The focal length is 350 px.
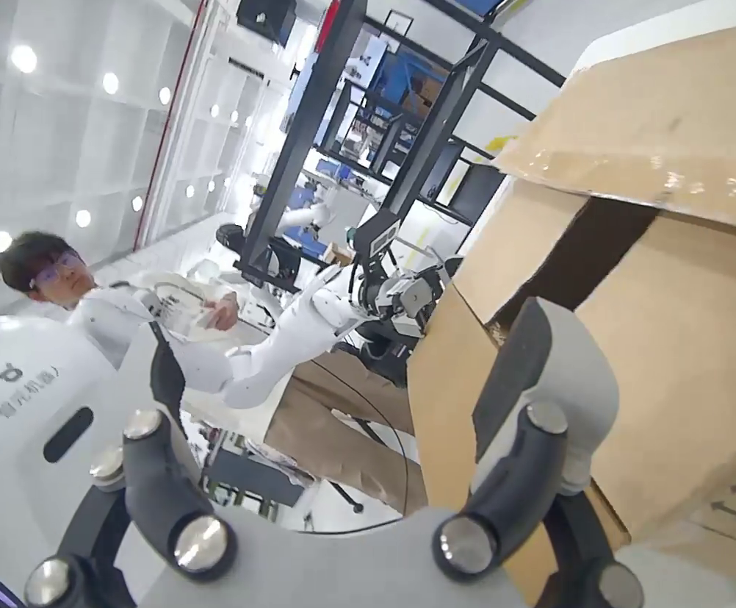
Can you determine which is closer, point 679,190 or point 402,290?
point 679,190

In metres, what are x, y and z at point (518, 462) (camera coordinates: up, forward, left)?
(-0.032, 0.073, -0.030)

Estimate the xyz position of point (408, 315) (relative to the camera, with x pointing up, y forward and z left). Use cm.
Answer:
(-2.1, 46.3, -5.1)

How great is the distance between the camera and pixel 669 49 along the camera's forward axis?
22.5cm

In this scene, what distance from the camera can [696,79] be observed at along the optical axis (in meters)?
0.19

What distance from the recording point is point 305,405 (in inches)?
36.39

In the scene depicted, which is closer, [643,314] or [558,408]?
[558,408]

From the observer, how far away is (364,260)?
0.48m

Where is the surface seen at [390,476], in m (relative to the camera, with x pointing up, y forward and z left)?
(-0.461, 0.961, -0.056)

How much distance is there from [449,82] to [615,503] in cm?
112.7

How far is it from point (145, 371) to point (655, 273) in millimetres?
236

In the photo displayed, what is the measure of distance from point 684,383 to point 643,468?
0.134 ft

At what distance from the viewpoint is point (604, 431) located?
0.08m

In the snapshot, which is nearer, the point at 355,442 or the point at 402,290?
the point at 402,290

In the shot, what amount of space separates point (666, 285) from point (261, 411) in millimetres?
839

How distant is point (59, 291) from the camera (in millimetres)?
813

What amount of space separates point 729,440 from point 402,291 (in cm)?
35.8

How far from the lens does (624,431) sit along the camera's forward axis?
0.17m

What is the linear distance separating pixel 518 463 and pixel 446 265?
16.92 inches

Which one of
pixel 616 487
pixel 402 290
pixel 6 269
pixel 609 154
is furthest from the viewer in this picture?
pixel 6 269

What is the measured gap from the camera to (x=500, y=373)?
0.315 ft

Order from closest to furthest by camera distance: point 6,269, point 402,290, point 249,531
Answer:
1. point 249,531
2. point 402,290
3. point 6,269

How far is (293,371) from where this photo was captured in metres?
0.95
